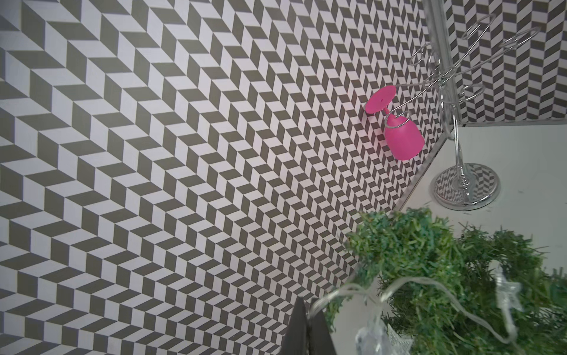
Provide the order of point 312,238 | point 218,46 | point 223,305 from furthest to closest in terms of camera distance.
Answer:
point 312,238
point 223,305
point 218,46

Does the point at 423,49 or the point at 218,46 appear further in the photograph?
the point at 423,49

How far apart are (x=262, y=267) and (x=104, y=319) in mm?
290

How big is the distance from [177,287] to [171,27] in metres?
0.425

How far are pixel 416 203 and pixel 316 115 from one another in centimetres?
41.0

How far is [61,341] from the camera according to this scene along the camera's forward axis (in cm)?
31.9

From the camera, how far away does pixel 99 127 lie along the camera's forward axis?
282 millimetres

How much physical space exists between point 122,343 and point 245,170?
14.75 inches

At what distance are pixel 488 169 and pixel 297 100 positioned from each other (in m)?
0.535

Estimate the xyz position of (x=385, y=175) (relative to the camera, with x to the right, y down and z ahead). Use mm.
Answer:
(284, -32, 631)

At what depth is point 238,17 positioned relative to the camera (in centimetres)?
33.4

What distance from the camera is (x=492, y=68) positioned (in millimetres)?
580

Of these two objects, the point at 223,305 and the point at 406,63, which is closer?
the point at 223,305

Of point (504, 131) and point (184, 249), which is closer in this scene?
point (184, 249)

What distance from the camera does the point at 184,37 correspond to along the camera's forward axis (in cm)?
30.5

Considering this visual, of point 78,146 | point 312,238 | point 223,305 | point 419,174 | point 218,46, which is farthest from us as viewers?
point 419,174

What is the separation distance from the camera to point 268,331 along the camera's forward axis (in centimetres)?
6.5

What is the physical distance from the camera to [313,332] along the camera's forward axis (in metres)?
0.067

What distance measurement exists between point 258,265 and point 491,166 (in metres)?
0.666

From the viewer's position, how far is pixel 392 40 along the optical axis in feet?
1.682

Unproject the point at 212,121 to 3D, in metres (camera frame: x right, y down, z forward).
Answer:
(-0.148, -0.108, 0.354)

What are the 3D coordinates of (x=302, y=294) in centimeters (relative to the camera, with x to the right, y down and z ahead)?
(2.0, 29.0, 56.9)

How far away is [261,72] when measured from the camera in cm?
37.5
